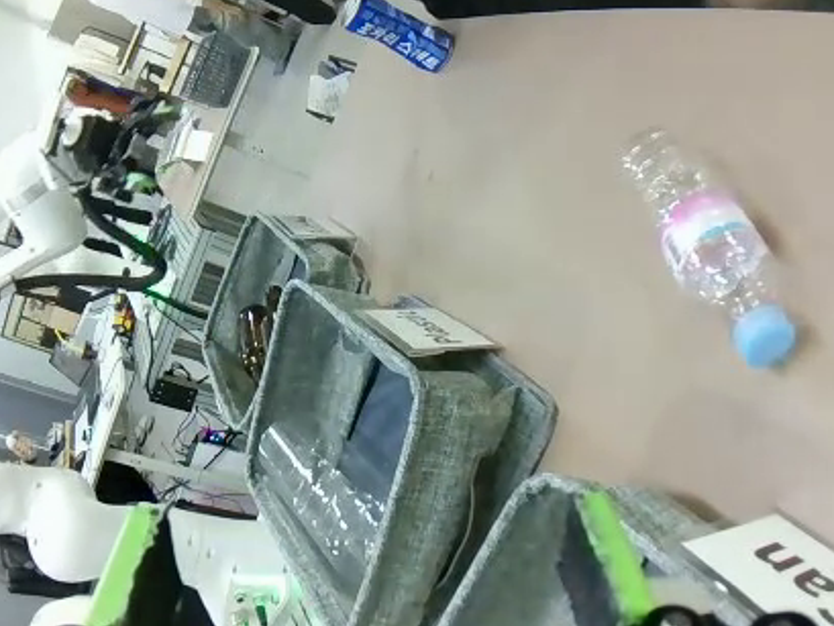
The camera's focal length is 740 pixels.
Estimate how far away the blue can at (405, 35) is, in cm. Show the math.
Physical size ≈ 13.0 cm
Opposite edges: (347, 4), (448, 58)
Apparent size = √((448 − 347)² + (58 − 4)²) = 115 px
Depth = focal length × physical size ÷ apparent size = 740 × 13.0 ÷ 115 = 83.7 cm
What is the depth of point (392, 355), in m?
0.506
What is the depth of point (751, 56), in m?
0.420
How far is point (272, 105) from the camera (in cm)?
446.4
